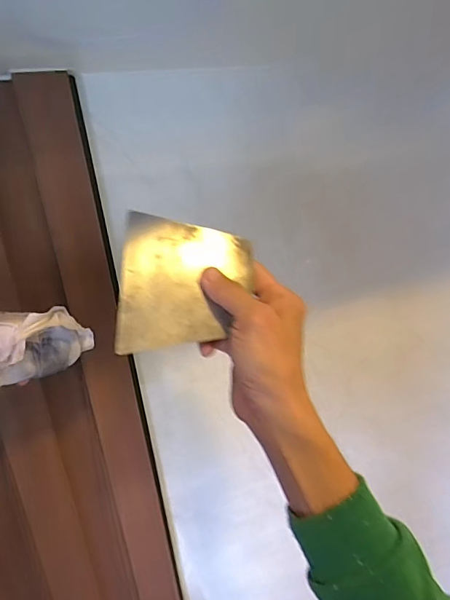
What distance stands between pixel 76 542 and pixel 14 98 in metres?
0.521

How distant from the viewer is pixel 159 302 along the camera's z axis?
1.057 feet

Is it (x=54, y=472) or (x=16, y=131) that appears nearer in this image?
(x=16, y=131)

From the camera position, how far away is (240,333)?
0.292 metres

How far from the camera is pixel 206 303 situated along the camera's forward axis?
32.5 centimetres

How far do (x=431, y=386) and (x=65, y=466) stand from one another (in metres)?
1.239

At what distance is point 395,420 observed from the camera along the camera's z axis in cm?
151.0

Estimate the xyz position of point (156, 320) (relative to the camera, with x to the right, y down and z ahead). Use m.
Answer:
(-0.051, 0.015, 0.319)

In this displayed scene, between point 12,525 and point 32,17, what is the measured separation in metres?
0.553

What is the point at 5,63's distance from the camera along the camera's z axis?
41.8 cm

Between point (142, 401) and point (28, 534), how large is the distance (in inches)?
7.96

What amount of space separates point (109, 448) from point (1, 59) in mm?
442

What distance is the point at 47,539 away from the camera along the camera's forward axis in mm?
526

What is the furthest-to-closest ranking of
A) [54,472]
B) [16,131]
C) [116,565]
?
[116,565], [54,472], [16,131]

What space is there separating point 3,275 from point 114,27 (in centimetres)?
29.1

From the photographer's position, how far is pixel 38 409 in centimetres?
48.9

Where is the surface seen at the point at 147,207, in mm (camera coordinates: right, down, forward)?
(-94, -113, 521)

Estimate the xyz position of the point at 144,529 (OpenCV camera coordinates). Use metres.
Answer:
(-0.109, 0.311, 0.583)

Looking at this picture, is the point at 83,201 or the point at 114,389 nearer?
the point at 83,201

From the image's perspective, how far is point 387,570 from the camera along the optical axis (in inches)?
10.97

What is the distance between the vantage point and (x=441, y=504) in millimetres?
1481

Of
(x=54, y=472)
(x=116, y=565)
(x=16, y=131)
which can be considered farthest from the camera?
(x=116, y=565)

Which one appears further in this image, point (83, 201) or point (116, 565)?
point (116, 565)
